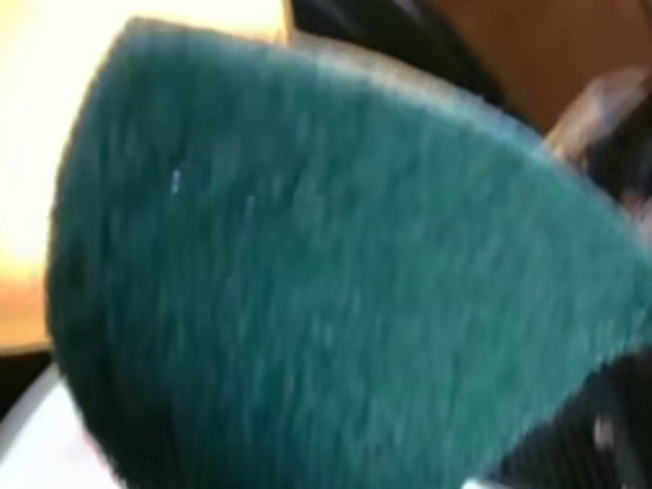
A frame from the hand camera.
- Which one is more in the foreground, pixel (x=490, y=443) or pixel (x=55, y=81)? Use a full sentence.
- Between pixel (x=490, y=443) and pixel (x=55, y=81), the one more in the foreground is pixel (x=490, y=443).
- Distance from pixel (x=490, y=443) to pixel (x=55, y=81)? Round it. Use a full sentence.
- The real-world distance between pixel (x=55, y=81) and pixel (x=490, y=443) is approximately 19 centimetres.
- i need the depth for pixel (x=508, y=83)
Round it. Use a full sentence.
- Looking through the camera, pixel (x=508, y=83) is about 33 centimetres away.
- How far does pixel (x=578, y=467) lie from the point of view of this shot? Round it. Use a full sentence.
- The scene depth at pixel (x=578, y=467) is 21 centimetres.
- How far does the camera sit from pixel (x=251, y=317)? Round it. Use a full sentence.
- Measured from the camera, pixel (x=251, y=317) is 7 centimetres away.
- Tell me the distance from the camera to pixel (x=88, y=328). Round it. Use a full sentence.
- The depth of pixel (x=88, y=328) is 7 centimetres.
- From where this photo was taken, how far away is pixel (x=354, y=449)? Round it. Use a full sentence.
- From where the picture was taken, pixel (x=354, y=449) is about 7 centimetres away.
- Distance between pixel (x=508, y=83) and pixel (x=88, y=328) please
Round it. Use a full sentence.
- Pixel (x=508, y=83) and pixel (x=88, y=328) sit about 28 centimetres from each other.
